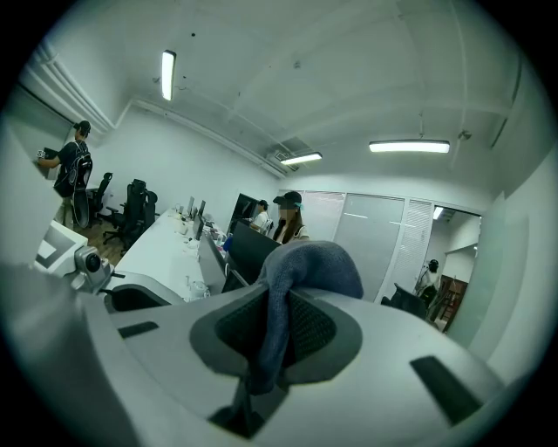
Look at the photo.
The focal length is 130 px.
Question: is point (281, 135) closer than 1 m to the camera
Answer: No

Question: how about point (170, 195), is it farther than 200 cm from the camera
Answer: Yes

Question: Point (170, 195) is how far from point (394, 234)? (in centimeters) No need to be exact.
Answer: Straight line: 492 cm.

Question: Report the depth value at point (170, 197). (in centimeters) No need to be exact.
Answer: Close to 282 cm.

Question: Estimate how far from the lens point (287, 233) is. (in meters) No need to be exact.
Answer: Around 1.03 m.

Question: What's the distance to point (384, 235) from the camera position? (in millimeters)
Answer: I'd say 1920 mm.

